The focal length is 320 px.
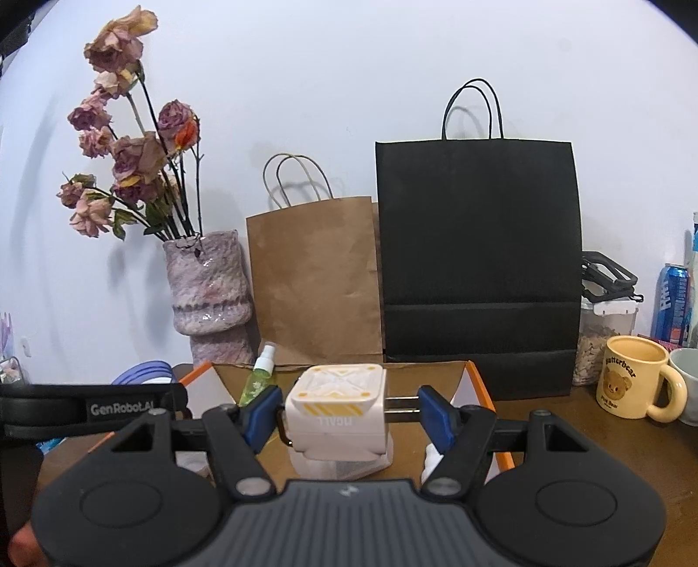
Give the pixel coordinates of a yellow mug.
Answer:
(633,384)

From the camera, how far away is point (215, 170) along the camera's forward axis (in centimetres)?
50.7

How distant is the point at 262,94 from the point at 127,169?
0.276 metres

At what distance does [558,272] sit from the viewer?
328 millimetres

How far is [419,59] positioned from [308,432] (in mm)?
536

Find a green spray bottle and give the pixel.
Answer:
(258, 382)

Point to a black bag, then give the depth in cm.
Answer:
(478, 262), 35.4 cm

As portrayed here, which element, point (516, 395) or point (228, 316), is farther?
point (228, 316)

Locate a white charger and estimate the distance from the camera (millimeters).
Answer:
[336,412], 120 millimeters

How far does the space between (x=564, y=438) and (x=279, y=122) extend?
55.8 centimetres

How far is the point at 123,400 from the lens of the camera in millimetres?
117

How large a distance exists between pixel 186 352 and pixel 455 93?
69.4 cm

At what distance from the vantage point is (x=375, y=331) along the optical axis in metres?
0.440

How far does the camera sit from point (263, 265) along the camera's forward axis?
486 millimetres

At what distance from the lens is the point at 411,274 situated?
1.231ft

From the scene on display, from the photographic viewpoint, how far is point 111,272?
2.067ft

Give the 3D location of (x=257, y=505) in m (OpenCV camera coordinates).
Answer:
(-0.017, 0.034, 0.049)

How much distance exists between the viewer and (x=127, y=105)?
505 millimetres

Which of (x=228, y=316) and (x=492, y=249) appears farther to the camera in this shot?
(x=228, y=316)

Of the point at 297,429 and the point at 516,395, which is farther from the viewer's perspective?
the point at 516,395

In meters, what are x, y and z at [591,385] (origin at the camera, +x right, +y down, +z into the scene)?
(0.345, 0.100, 0.362)
